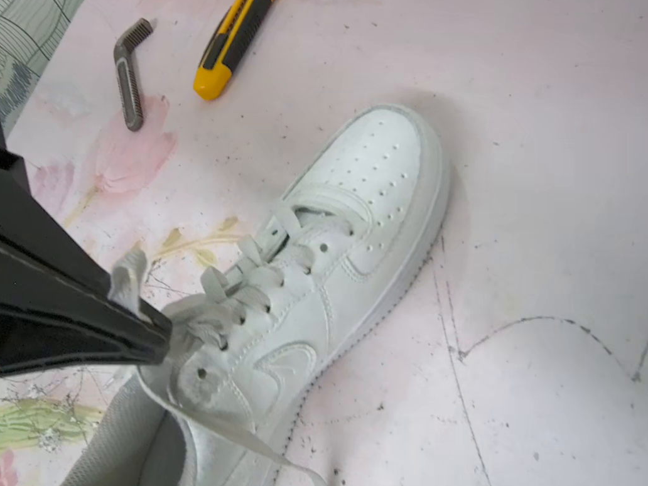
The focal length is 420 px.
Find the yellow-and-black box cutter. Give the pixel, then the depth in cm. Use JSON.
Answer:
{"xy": [245, 19], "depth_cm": 37.1}

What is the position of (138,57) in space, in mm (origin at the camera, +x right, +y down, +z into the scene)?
(-202, -186, 448)

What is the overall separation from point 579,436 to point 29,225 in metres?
0.244

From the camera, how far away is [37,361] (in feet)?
0.459

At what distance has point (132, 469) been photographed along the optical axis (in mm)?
211

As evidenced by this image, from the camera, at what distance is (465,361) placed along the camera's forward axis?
234 mm

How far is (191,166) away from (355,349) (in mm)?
212

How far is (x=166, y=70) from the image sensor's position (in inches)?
16.64

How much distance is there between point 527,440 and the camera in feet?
0.695

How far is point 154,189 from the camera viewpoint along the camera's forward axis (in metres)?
0.373

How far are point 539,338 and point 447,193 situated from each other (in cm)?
8.7

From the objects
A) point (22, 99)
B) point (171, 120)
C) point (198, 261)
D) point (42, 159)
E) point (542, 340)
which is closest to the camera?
point (542, 340)

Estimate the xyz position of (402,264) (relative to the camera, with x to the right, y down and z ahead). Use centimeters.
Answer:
(4.0, 1.1, 23.2)

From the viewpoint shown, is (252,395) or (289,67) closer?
(252,395)

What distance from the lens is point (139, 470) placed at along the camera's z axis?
0.216m

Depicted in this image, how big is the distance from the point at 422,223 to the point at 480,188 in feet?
0.169

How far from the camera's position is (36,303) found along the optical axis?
0.119 metres

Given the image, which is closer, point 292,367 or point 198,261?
point 292,367
